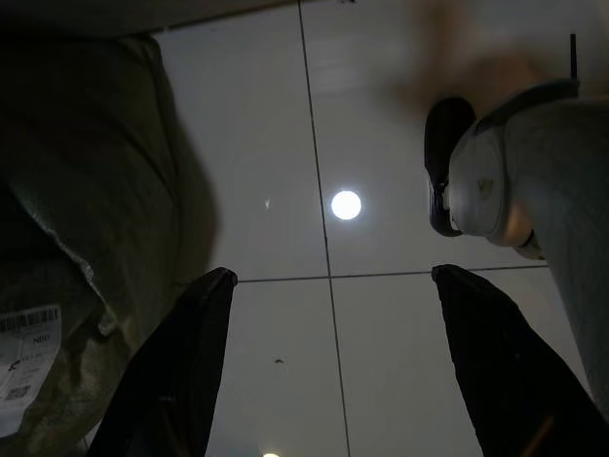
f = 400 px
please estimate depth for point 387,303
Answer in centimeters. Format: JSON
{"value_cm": 68.5}

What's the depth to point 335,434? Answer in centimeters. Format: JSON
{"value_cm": 78.6}

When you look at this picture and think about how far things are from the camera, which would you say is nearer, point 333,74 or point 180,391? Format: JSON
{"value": "point 180,391"}

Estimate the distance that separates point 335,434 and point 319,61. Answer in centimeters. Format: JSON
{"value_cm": 68.9}

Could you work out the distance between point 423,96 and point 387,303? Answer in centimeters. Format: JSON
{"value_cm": 34.2}

